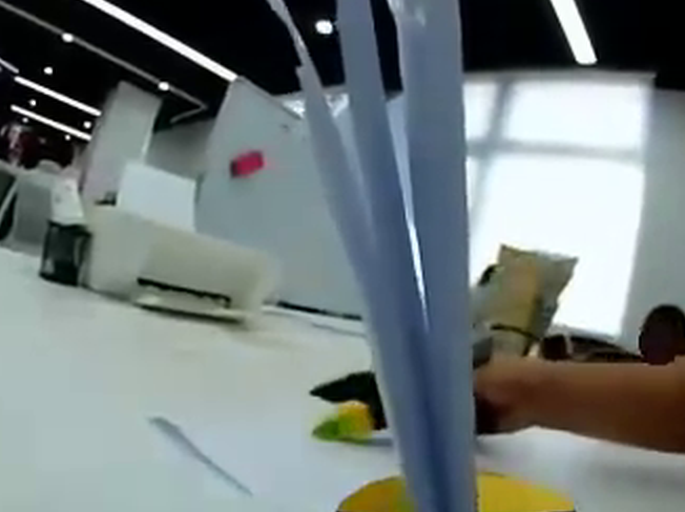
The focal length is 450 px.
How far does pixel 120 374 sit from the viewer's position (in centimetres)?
36.1

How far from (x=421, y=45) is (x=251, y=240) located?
4.307ft

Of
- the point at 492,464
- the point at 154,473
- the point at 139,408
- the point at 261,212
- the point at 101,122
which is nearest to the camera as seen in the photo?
the point at 154,473

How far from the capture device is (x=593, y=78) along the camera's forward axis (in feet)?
8.331

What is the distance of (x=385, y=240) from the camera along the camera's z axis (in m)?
0.054

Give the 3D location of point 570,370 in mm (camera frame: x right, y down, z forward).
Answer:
(218, 113, 379)

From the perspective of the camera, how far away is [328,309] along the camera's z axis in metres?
1.661

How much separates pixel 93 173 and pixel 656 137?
5805 millimetres

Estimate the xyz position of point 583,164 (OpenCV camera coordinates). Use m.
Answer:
(1.510, -0.603, 2.489)

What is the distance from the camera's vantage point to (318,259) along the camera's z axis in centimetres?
157.3

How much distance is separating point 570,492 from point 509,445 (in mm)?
121

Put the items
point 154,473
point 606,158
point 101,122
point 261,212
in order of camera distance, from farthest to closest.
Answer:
point 101,122, point 606,158, point 261,212, point 154,473

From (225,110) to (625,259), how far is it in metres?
2.241

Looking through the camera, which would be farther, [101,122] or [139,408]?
[101,122]

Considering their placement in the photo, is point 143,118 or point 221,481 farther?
point 143,118

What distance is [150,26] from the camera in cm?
342.1

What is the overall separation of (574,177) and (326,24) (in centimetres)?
214.9

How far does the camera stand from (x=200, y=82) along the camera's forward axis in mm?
5169

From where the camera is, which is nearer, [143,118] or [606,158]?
[606,158]

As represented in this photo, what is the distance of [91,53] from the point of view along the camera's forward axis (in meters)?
4.505

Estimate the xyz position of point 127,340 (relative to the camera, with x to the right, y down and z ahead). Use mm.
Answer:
(-261, 96, 477)

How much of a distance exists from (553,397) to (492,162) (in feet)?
9.232

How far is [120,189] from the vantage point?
952 mm
